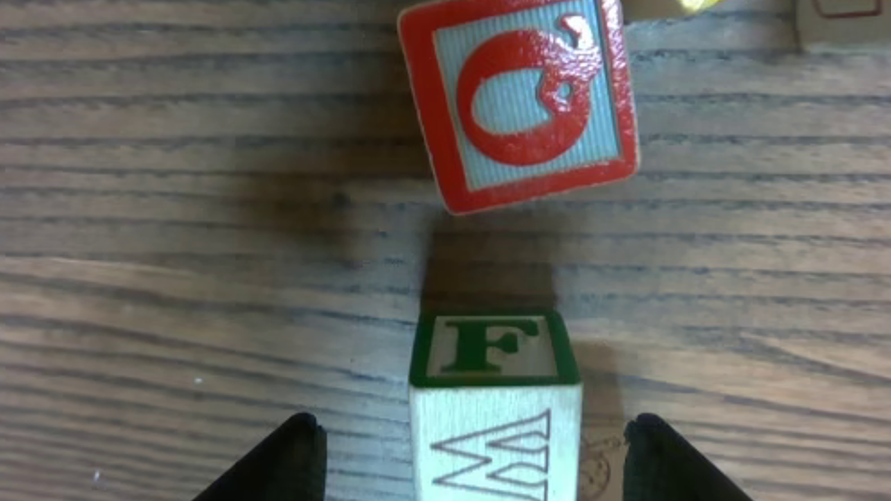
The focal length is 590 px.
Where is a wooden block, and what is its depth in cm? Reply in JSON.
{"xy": [494, 379], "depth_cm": 9.9}
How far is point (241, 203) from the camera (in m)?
0.116
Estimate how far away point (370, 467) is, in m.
0.137
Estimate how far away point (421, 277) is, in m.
0.121
